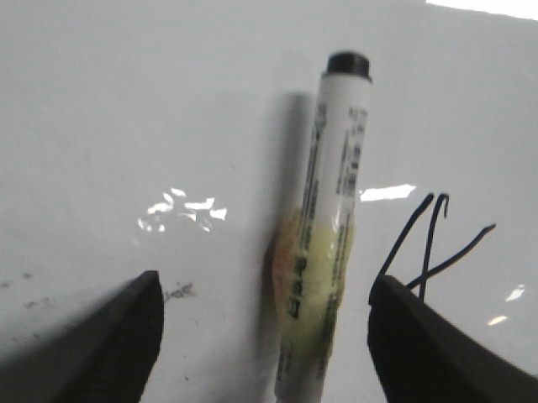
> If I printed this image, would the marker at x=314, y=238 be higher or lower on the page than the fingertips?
higher
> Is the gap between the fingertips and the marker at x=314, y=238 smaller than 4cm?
yes
